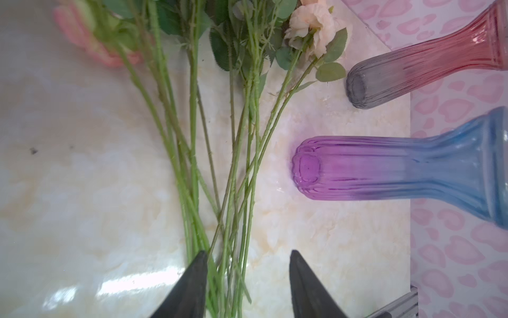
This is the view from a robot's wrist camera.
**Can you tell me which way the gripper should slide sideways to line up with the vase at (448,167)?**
Right.

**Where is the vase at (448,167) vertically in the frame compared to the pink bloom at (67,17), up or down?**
Down.

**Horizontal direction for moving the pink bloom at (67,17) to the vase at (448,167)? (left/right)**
Right.

